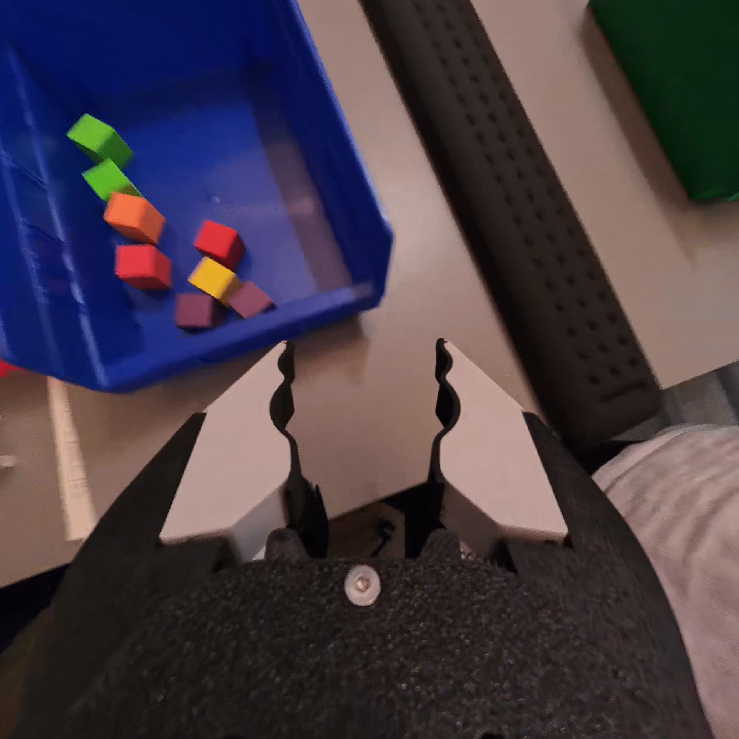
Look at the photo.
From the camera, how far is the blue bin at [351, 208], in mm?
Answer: 218
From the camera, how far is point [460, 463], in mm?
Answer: 75
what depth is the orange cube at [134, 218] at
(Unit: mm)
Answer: 244
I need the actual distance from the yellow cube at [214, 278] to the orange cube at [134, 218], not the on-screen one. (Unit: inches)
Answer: 3.1
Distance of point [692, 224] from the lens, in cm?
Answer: 31.7
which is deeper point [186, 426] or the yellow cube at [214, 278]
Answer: yellow cube at [214, 278]
